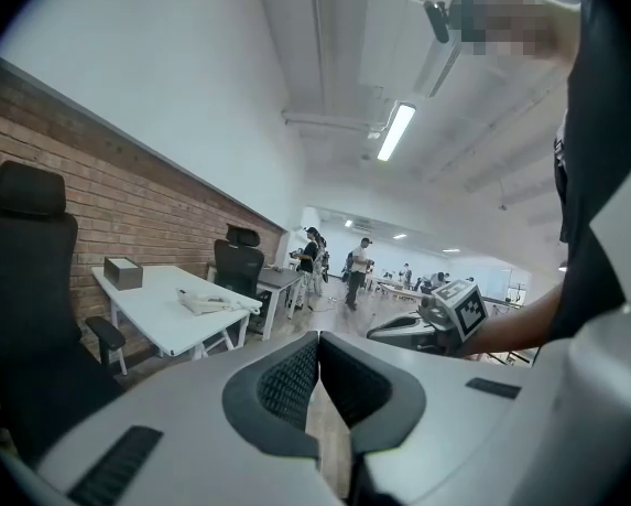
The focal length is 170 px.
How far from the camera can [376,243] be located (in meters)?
4.85

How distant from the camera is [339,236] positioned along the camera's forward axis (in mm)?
5005

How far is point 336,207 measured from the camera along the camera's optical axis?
357.0 cm

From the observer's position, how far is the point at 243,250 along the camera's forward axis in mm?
1328

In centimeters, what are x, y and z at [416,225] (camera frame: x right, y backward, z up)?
(232.2, -343.5, 62.6)

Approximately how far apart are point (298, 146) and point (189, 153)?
242.7cm

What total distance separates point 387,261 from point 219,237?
14.794ft

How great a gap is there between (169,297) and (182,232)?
737 mm

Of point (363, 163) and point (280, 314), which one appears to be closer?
point (280, 314)

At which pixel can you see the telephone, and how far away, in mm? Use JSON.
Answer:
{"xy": [200, 303], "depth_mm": 563}

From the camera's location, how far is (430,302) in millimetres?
261

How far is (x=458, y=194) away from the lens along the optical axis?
329.7 centimetres

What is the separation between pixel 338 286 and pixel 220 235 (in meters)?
3.83

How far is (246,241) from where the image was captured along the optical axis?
1344mm

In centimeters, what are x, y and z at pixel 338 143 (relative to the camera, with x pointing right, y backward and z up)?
(43.5, -278.4, 206.5)

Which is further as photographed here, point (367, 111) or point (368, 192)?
point (368, 192)

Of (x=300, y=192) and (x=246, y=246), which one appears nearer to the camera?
(x=246, y=246)

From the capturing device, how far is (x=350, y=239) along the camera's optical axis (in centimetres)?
497.4
